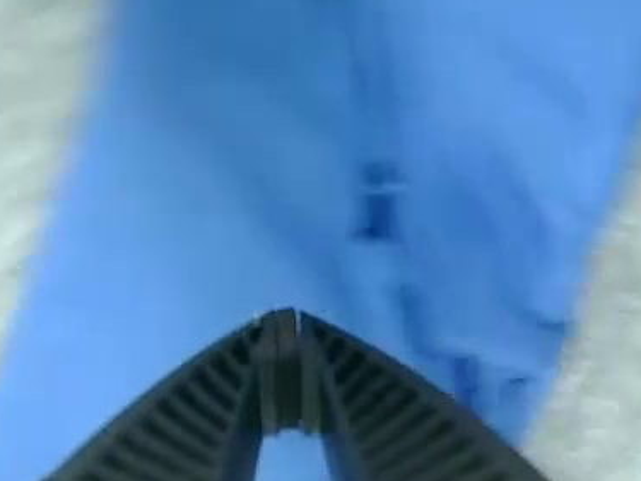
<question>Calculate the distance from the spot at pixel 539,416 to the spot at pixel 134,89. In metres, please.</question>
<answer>Approximately 0.140 m.</answer>
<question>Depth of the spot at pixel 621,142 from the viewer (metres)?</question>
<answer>Depth: 0.192 m.</answer>
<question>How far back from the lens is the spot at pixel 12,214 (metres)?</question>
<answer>That's 0.218 m.</answer>
